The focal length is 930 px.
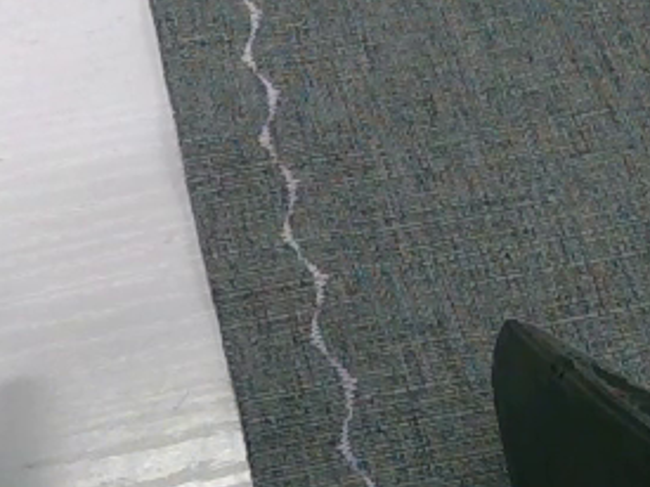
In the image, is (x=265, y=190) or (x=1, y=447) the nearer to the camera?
(x=1, y=447)

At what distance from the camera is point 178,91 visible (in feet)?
0.657

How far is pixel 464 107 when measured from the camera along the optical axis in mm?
204

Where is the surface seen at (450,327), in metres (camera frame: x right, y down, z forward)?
(0.024, 0.017, 0.187)

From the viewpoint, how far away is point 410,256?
191mm

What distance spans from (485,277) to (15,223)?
9.7 cm

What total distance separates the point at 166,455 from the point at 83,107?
0.077m

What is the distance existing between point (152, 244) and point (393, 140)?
0.056 metres

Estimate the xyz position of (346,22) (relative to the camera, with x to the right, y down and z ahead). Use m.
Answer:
(0.004, -0.050, 0.210)

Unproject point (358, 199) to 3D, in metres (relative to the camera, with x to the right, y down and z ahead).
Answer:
(0.007, -0.009, 0.195)

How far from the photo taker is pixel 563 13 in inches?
8.48

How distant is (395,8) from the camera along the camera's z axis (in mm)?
212

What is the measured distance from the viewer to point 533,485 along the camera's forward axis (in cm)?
13.2

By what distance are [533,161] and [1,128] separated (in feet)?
0.375

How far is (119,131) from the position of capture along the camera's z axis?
19.6cm

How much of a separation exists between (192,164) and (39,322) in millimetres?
46

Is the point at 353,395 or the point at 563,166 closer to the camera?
the point at 353,395

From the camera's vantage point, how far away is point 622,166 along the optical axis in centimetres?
20.3

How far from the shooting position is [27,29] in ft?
0.667

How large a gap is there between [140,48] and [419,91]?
0.205 feet

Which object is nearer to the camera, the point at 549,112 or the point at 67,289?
the point at 67,289
